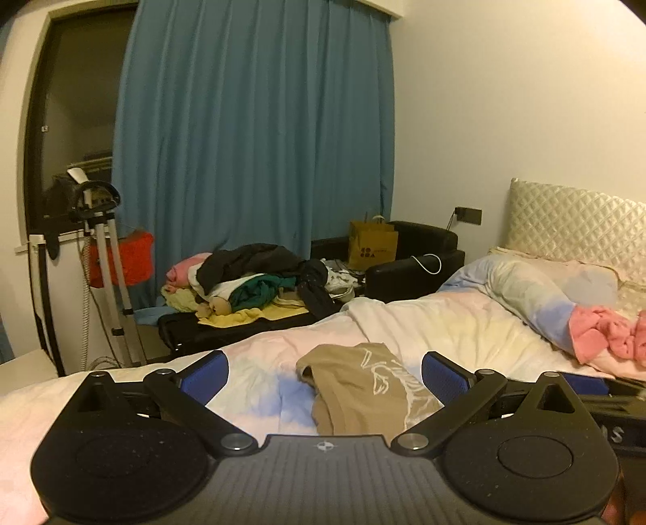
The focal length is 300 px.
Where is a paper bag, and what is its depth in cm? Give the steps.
Pixel: (373, 241)
Opposite edges: (349, 243), (397, 245)
Size in pixels = √((397 − 349)² + (245 − 243)²) = 48 px
Actual size ≈ 28.7 cm
Distance from the camera = focal length × actual size / size in pixels = 300 × 28.7 / 48 = 179.4 cm
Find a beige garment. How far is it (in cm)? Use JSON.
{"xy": [366, 392], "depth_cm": 47.6}
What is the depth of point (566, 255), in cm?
107.0
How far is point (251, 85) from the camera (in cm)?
138.8
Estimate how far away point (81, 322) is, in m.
1.289
